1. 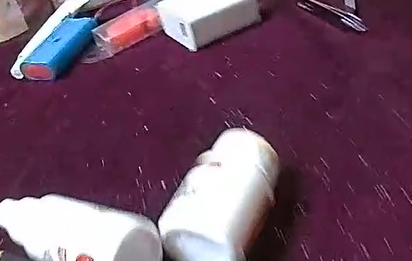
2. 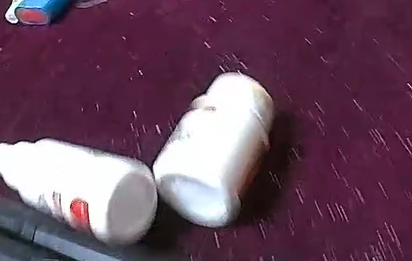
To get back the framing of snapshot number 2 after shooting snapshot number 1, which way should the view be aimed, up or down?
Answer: down
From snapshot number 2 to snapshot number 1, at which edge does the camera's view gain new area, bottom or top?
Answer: top
